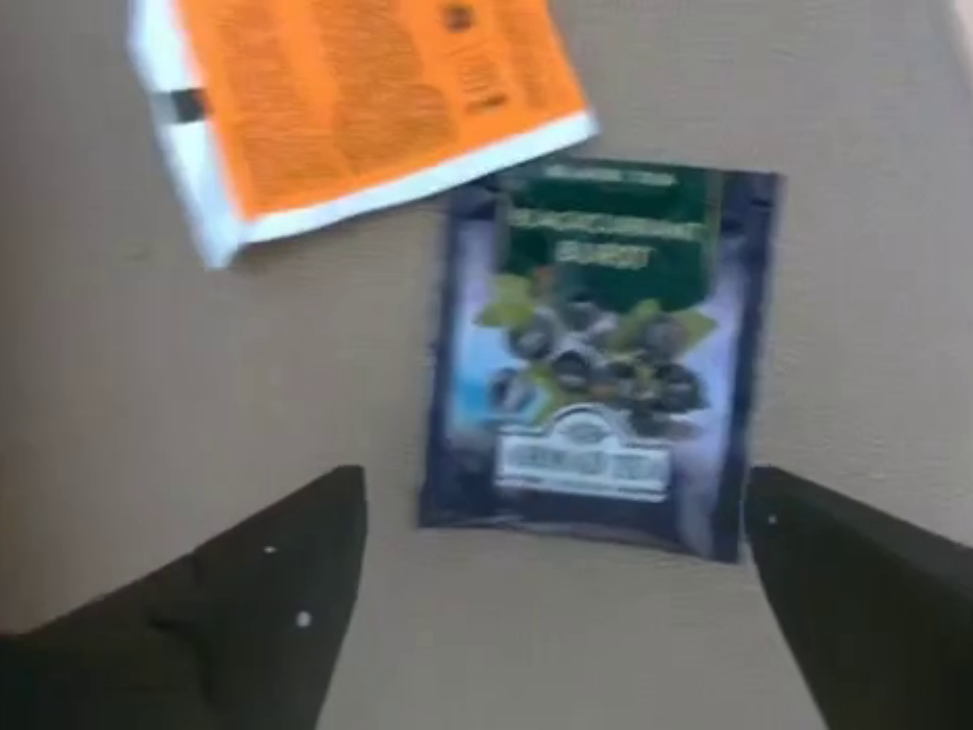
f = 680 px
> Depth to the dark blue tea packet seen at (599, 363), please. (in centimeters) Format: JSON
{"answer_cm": 13.2}
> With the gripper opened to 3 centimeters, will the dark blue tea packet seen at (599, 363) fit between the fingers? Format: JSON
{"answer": false}
